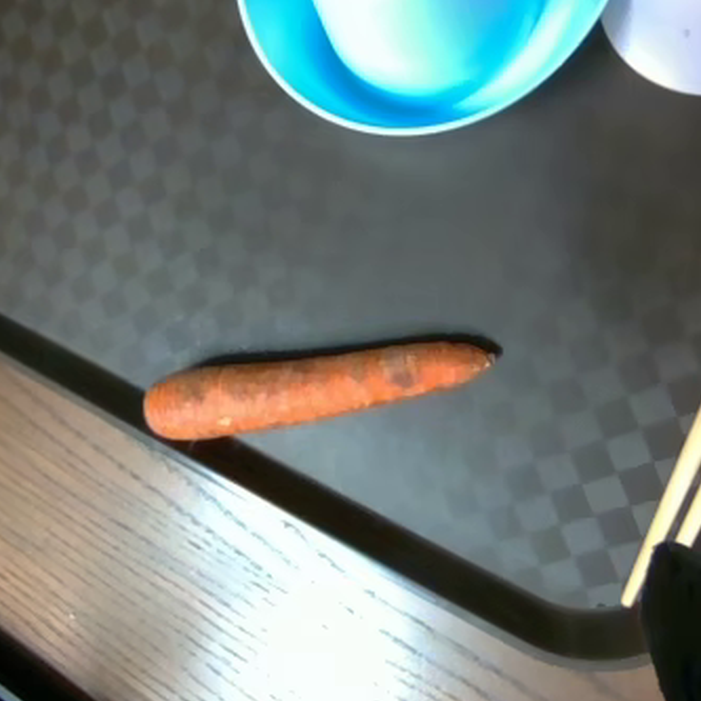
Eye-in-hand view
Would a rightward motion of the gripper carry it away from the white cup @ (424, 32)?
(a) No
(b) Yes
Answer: (a) No
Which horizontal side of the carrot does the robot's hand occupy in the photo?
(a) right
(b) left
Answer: (a) right
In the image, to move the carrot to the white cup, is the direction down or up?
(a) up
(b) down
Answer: (a) up
